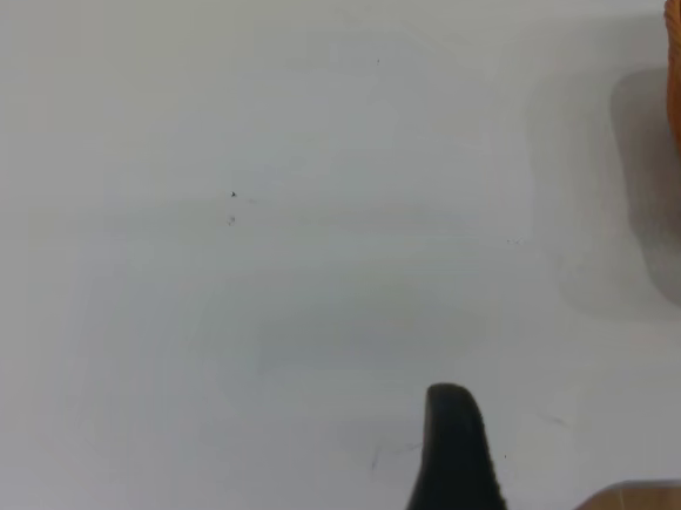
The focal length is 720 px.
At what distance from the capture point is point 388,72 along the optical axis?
56.2cm

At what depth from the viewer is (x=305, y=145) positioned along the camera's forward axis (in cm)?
53.2

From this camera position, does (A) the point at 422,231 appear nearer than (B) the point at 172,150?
Yes

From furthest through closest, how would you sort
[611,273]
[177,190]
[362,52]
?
[362,52]
[177,190]
[611,273]

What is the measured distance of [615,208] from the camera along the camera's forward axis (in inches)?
19.60

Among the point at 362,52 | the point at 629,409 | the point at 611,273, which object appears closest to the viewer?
the point at 629,409

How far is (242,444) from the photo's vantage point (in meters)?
0.43

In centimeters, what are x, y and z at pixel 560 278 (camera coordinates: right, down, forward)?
(14.4, 1.6, 47.3)

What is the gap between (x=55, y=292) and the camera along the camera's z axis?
0.48 m

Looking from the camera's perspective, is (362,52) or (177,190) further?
(362,52)

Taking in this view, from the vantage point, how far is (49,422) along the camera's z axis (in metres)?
0.44

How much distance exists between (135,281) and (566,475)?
297mm

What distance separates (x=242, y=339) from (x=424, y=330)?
11.7 cm

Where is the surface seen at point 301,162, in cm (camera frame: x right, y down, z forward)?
(-2.9, -6.8, 52.5)

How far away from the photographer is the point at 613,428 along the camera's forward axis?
0.43 meters

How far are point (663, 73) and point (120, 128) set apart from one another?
412 mm

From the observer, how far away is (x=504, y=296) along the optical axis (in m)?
0.47

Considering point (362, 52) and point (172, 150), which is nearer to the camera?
point (172, 150)

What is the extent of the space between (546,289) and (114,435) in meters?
0.29

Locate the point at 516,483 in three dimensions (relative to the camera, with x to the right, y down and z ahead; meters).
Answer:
(0.100, 0.132, 0.412)

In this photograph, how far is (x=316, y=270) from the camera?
482 mm

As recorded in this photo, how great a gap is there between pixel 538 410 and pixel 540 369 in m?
0.03

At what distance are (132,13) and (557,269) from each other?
0.40 m
